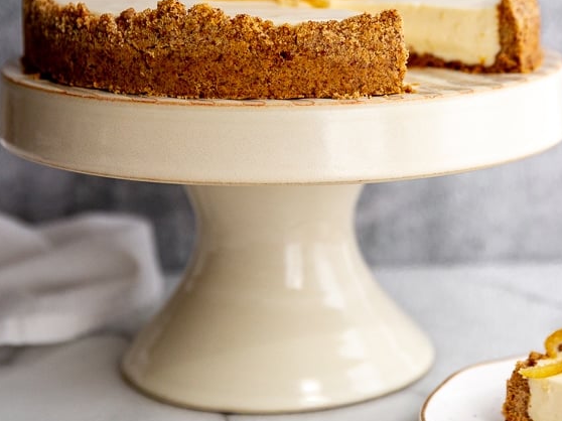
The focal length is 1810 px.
Q: how far away is the lemon pie located at 272,27 from the camera in this shot
In centimetres, please. Roughly is fine.
A: 79 cm from the camera.
Q: depth of the cake stand top plate located at 288,129
In centimetres, please. Roughly is fine.
A: 77 cm, roughly.
